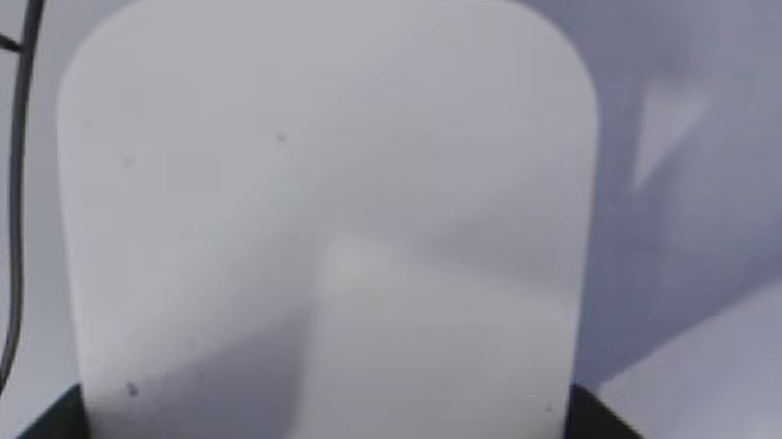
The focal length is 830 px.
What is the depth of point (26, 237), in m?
0.137
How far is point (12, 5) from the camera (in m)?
0.122
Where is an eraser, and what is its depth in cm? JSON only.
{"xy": [328, 276], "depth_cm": 9.9}
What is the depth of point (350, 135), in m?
0.095
